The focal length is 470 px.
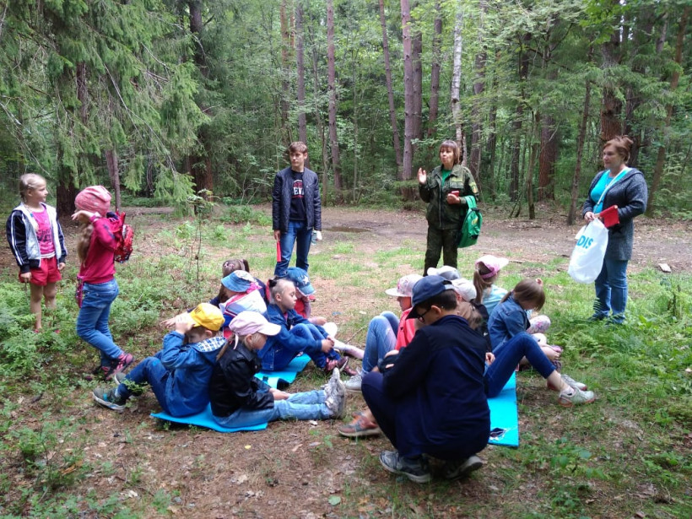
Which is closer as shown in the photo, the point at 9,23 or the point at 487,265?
the point at 487,265

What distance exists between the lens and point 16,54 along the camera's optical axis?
19.0 feet

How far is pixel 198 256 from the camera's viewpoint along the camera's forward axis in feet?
24.3

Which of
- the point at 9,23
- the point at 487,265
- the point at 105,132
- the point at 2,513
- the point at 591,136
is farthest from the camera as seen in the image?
the point at 591,136

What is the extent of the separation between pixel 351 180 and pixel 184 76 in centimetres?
1451

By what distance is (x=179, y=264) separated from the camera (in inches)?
298

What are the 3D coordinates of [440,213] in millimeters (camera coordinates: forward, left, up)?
(5668, -1137, 546)

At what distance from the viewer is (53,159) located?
6.66 meters

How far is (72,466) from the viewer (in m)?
2.76

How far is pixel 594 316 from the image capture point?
5.09 m

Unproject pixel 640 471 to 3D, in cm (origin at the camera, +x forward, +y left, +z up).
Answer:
(279, -174, -125)

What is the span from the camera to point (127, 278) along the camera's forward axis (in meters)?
6.89

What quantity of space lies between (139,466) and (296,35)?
17452mm

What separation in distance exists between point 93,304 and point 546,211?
48.2 feet

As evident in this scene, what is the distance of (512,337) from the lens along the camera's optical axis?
3.55m

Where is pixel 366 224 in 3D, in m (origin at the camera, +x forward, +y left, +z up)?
(14.41, -0.63, 1.05)

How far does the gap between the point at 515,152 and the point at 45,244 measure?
65.1 feet

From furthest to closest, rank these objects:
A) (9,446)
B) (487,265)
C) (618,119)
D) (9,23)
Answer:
(618,119)
(9,23)
(487,265)
(9,446)

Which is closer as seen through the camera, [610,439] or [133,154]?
[610,439]

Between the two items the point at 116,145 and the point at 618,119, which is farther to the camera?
the point at 618,119

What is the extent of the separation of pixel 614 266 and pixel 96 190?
16.1 ft

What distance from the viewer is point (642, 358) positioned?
13.7 feet

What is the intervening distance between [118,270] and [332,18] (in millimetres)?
13711
